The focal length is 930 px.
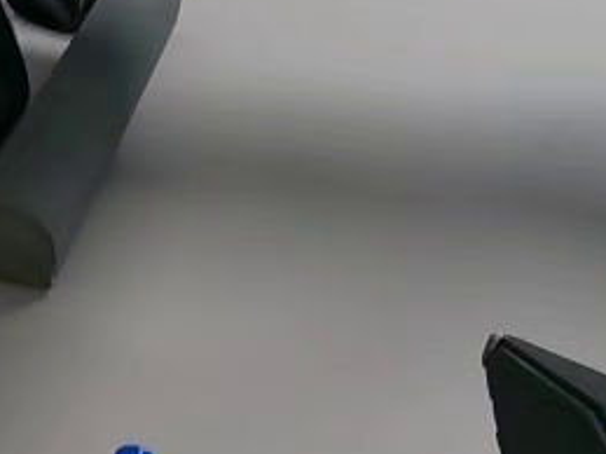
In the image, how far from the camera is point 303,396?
22.9 cm

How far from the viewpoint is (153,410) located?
8.58 inches

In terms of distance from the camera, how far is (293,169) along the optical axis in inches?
11.88

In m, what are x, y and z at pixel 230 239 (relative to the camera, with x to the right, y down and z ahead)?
(-0.022, 0.004, 0.271)

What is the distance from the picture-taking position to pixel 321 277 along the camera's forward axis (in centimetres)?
26.4

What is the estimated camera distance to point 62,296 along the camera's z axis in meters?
0.243

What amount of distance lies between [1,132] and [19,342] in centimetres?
6.3

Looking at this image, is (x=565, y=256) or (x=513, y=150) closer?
(x=565, y=256)

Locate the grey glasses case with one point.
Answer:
(17, 143)

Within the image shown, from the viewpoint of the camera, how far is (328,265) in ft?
0.880

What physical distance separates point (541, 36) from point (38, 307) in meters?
0.242

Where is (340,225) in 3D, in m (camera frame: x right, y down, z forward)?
(0.010, 0.000, 0.283)

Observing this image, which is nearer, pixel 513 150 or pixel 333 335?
pixel 333 335

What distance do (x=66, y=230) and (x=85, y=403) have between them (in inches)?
1.99

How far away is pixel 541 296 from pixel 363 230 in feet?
0.173

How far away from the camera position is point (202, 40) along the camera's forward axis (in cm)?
35.9

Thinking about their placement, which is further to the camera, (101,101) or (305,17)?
(305,17)

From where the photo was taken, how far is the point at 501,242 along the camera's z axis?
287 mm
